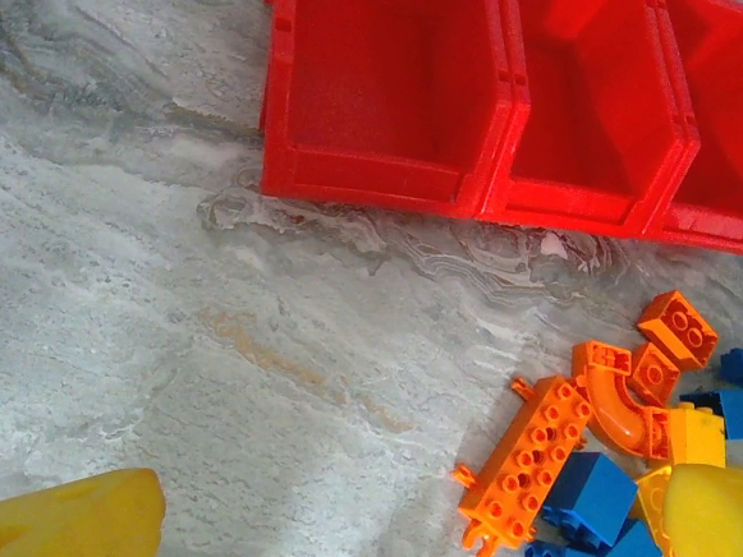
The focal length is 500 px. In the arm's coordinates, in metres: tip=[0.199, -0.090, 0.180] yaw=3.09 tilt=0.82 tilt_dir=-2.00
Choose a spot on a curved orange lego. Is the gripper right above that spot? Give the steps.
Curved orange lego: pixel (629, 427)
Spot straight below the gripper: (282, 475)
Offset right in the picture ~ 0.211 m
Offset up in the picture ~ 0.027 m
Picture right, in the arm's axes = (cos(yaw), sin(yaw)) = (cos(3.09), sin(3.09)) = (-0.999, 0.052)
Picture up, in the arm's axes = (-sin(yaw), cos(yaw)) = (-0.052, -0.999)
Move = offset right * picture right + offset up * picture up = 0.211 * (-0.999, 0.052) + 0.027 * (-0.052, -0.999) = (-0.212, -0.016) m
New position = tip + move = (0.199, -0.090) + (-0.212, -0.016) = (-0.013, -0.106) m
Length of the move = sqrt((-0.212)**2 + (-0.016)**2) = 0.213 m
Lined up (within 0.02 m)? 0.213 >= 0.02, so no
